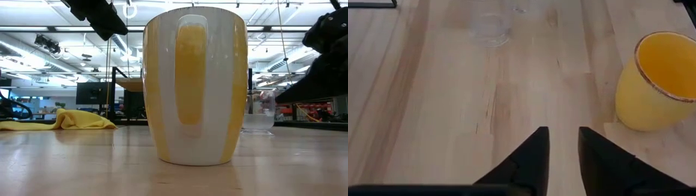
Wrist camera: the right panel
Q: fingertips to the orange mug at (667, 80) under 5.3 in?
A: no
